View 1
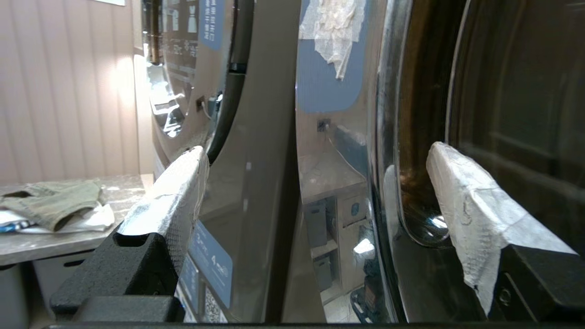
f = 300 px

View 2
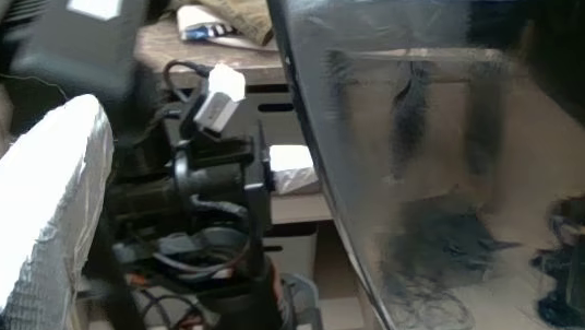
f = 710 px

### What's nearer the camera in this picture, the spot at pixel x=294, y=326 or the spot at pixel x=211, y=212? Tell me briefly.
The spot at pixel x=211, y=212 sits closer.

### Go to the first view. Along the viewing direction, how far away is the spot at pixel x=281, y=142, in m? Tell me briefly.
Estimated at 0.33 m.

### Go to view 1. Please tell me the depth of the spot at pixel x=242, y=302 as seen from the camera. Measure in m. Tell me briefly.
Estimated at 0.41 m.

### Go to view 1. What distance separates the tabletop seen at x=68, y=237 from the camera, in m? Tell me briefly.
About 1.06 m.

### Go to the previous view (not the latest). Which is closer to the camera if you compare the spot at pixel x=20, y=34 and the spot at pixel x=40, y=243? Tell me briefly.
The spot at pixel x=40, y=243, it seems.

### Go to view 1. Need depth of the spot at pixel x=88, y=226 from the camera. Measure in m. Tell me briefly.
1.11 m, roughly.

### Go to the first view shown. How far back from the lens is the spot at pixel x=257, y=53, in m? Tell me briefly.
Looks like 0.32 m.

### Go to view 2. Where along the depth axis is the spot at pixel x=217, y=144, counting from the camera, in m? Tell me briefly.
The camera is 0.62 m from the spot at pixel x=217, y=144.

